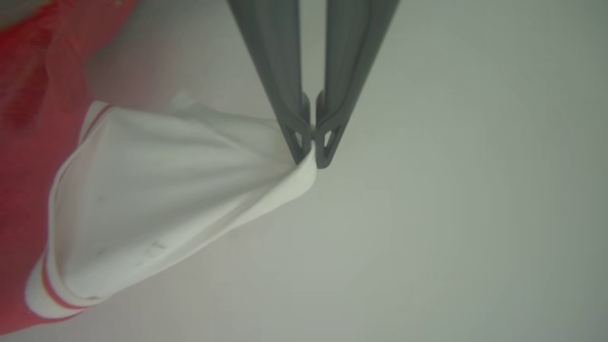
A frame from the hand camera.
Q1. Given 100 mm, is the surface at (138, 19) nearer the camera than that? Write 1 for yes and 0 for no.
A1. 0

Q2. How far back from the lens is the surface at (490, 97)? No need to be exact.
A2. roughly 284 mm

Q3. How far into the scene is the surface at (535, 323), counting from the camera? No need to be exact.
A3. roughly 247 mm

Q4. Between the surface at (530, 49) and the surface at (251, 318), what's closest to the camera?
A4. the surface at (251, 318)

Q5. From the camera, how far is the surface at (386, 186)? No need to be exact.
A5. roughly 249 mm

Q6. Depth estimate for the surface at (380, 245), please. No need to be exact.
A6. roughly 230 mm

